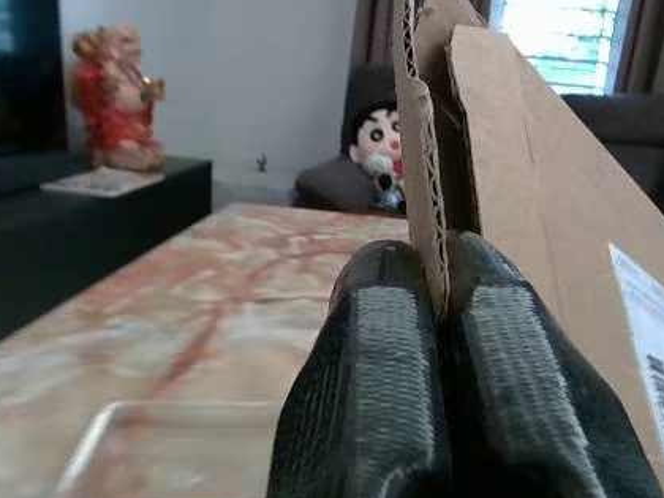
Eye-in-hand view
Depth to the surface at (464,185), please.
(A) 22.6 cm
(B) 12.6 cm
B
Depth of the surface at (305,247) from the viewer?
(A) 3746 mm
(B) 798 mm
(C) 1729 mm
B
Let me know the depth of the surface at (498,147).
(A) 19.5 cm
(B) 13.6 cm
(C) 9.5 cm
B
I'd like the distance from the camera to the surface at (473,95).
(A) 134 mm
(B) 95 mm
A
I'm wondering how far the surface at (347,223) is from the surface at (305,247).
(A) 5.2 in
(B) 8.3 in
A
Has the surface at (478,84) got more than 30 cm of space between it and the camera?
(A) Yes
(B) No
B
